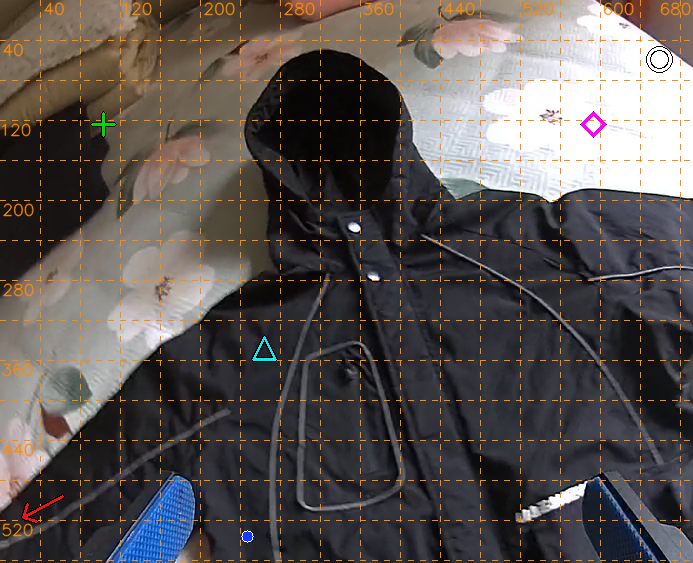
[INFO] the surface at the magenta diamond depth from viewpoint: 622 mm
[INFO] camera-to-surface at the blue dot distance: 421 mm
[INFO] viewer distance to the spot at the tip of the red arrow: 507 mm
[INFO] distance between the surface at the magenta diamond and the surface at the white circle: 297 mm
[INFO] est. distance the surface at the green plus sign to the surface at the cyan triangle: 932 mm
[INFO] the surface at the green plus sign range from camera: 1086 mm
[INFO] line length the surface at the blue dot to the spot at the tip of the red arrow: 399 mm
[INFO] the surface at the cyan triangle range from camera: 533 mm
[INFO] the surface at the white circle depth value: 684 mm
